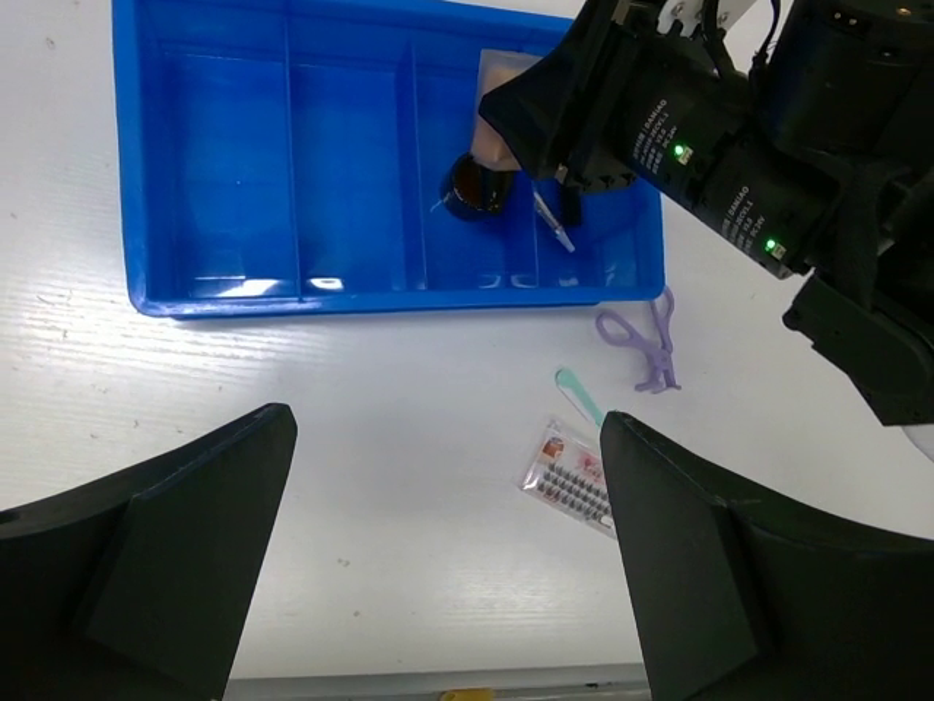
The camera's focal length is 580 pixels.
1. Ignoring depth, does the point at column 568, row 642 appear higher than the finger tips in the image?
No
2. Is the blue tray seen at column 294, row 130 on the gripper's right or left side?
Left
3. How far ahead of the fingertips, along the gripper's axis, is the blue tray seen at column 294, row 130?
12.1 in
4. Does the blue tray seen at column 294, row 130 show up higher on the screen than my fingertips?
Yes
